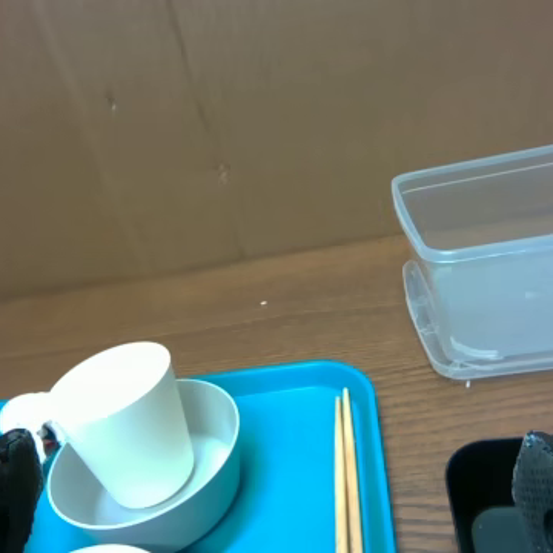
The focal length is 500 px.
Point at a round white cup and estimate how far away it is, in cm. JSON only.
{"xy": [117, 412], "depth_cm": 27.2}
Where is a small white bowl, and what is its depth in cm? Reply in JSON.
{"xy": [165, 527], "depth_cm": 26.8}
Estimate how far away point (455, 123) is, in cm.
55.3
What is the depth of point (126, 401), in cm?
27.7
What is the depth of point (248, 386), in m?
0.405
